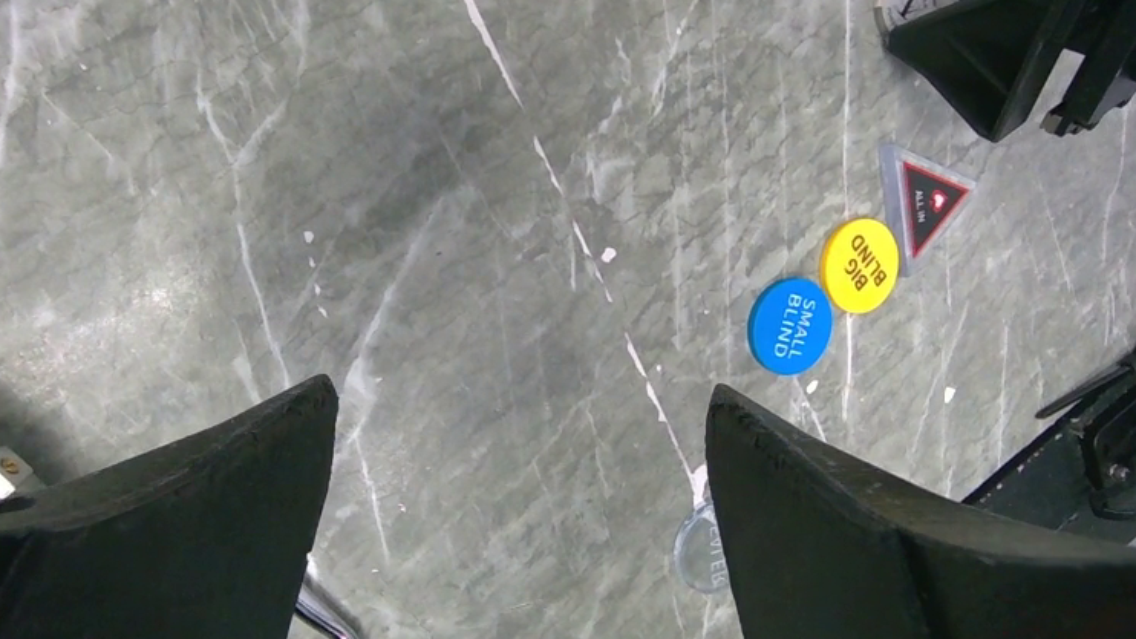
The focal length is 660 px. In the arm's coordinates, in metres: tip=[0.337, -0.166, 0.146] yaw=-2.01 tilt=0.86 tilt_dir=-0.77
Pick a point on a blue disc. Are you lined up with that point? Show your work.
Blue disc: at (790, 319)
Where the gripper would land if lowered straight down: (418, 330)
Offset right in the image ≈ 0.187 m
Offset up in the image ≈ 0.001 m
Image right, in the arm's axes = (cos(yaw), sin(yaw)) = (cos(-2.01), sin(-2.01)) = (-0.425, -0.905)
Image up, in the arm's axes = (-sin(yaw), cos(yaw)) = (0.905, -0.425)
Move = offset right × image right + offset up × image up = 0.187 × (-0.425, -0.905) + 0.001 × (0.905, -0.425) = (-0.079, -0.170) m
Target = tip + move = (0.337, -0.166) + (-0.079, -0.170) = (0.258, -0.336) m
Length of the move = √((-0.079)² + (-0.170)²) = 0.187 m
Lined up (within 0.02 m)? 0.187 ≥ 0.02, so no
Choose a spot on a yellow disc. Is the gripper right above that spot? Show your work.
Yellow disc: at (862, 258)
Where the gripper would land if lowered straight down: (418, 330)
Offset right in the image ≈ 0.231 m
Offset up in the image ≈ 0.032 m
Image right, in the arm's axes = (cos(yaw), sin(yaw)) = (cos(-2.01), sin(-2.01)) = (-0.425, -0.905)
Image up, in the arm's axes = (-sin(yaw), cos(yaw)) = (0.905, -0.425)
Move = offset right × image right + offset up × image up = 0.231 × (-0.425, -0.905) + 0.032 × (0.905, -0.425) = (-0.069, -0.223) m
Target = tip + move = (0.337, -0.166) + (-0.069, -0.223) = (0.268, -0.389) m
Length of the move = √((-0.069)² + (-0.223)²) = 0.233 m
Lined up (within 0.02 m)? 0.233 ≥ 0.02, so no
